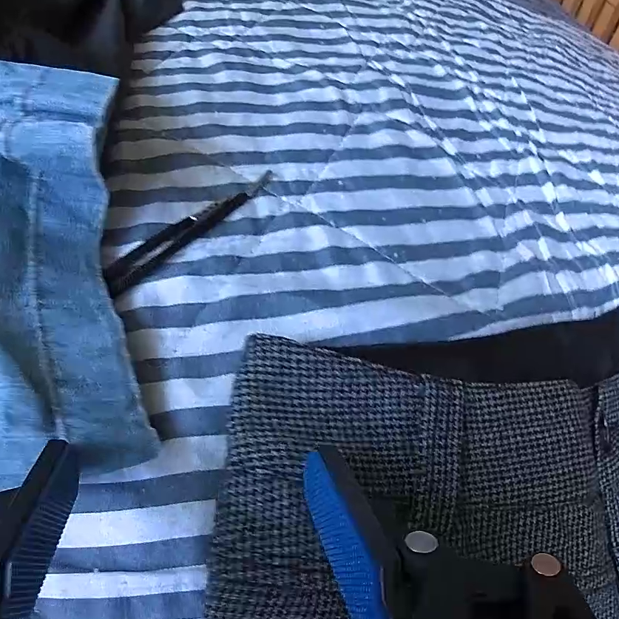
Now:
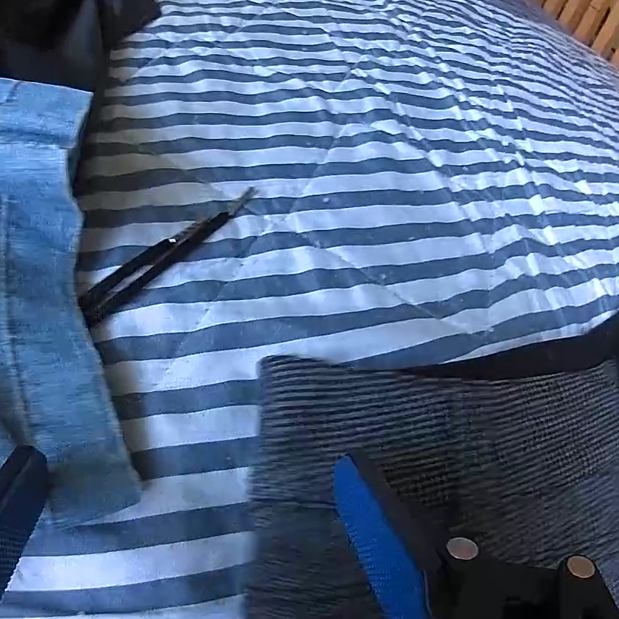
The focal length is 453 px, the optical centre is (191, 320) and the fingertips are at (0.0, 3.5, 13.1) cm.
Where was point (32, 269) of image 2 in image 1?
[60, 241]
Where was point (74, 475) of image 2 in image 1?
[92, 432]
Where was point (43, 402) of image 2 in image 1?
[66, 361]
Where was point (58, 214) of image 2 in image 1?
[85, 191]
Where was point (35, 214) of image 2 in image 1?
[64, 192]
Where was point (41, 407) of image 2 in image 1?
[64, 365]
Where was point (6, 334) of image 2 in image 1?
[33, 299]
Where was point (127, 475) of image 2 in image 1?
[145, 434]
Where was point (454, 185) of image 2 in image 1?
[467, 171]
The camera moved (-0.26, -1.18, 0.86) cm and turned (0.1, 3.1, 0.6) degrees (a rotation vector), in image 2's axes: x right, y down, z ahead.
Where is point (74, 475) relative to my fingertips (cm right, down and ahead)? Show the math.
Same point in image 1: (92, 432)
Lens distortion: too large to triangulate
Depth ≈ 13.7 cm
Right of the camera ≈ -3.8 cm
Down from the camera ≈ 5.0 cm
From the fingertips = (right, down, depth) - fingertips = (-3.8, 5.0, 13.7) - (0.0, 3.5, 13.1) = (-3.8, 1.5, 0.6) cm
If I closed now, would that point be between the fingertips? maybe
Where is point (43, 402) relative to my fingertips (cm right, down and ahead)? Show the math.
Same point in image 1: (66, 361)
Lens distortion: too large to triangulate
Depth ≈ 14.1 cm
Right of the camera ≈ -4.9 cm
Down from the camera ≈ 2.7 cm
From the fingertips = (right, down, depth) - fingertips = (-4.9, 2.7, 14.1) - (0.0, 3.5, 13.1) = (-4.9, -0.8, 1.0) cm
If I closed now, would that point be between the fingertips? maybe
